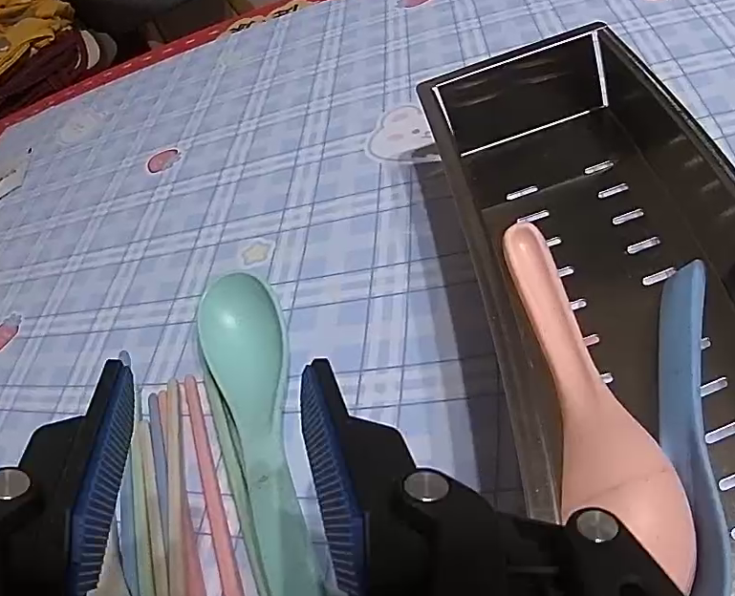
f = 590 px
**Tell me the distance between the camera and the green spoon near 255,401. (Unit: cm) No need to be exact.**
21 cm

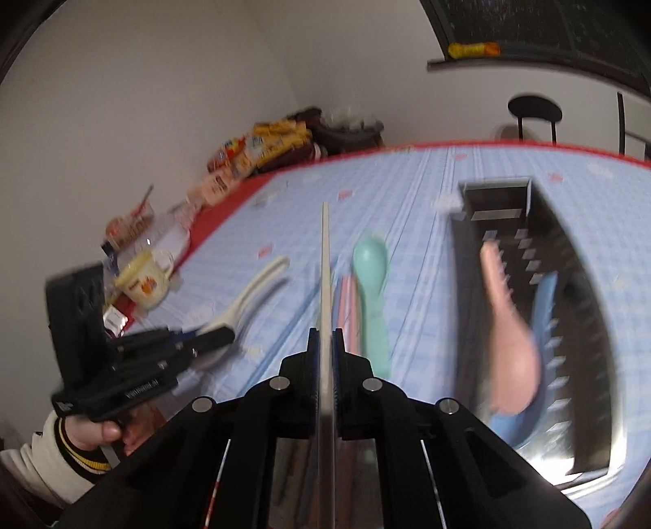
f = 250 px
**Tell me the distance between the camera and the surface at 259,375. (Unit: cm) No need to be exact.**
21 cm

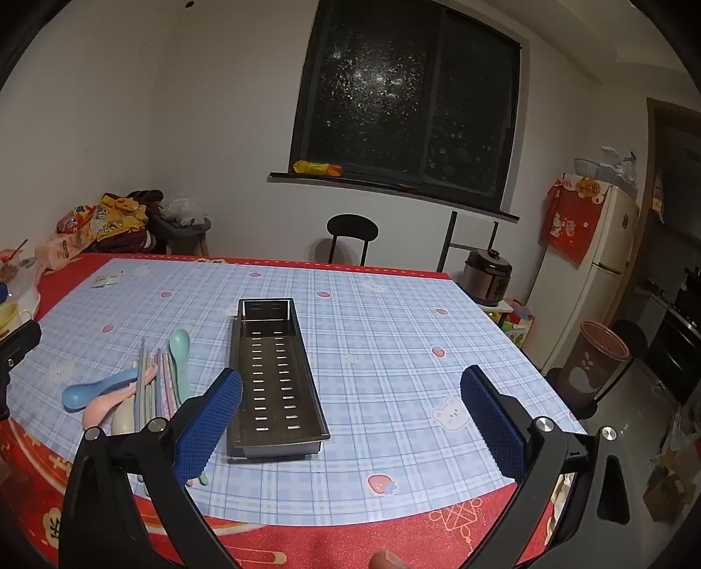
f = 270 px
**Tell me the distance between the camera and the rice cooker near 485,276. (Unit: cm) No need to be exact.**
129 cm

